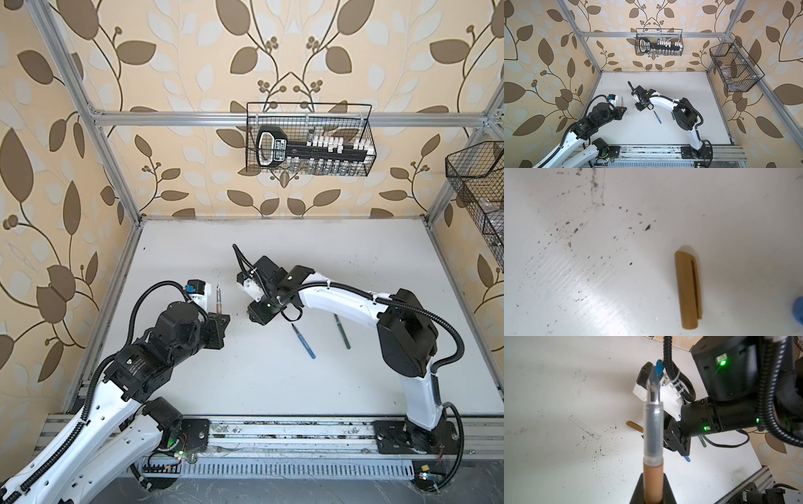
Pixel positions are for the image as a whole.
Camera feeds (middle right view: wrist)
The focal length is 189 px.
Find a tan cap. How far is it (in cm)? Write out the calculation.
Location: (688, 289)
Opposite edges: (678, 290), (700, 288)
Span in pixels = sqrt((700 - 678)**2 + (290 - 288)**2) = 22 px
Physical span ~ 1.8 cm
Distance = focal length * physical span / span in pixels = 189 * 1.8 / 22 = 15.5 cm
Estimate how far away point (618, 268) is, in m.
0.168
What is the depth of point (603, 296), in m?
0.172
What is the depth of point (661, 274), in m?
0.162
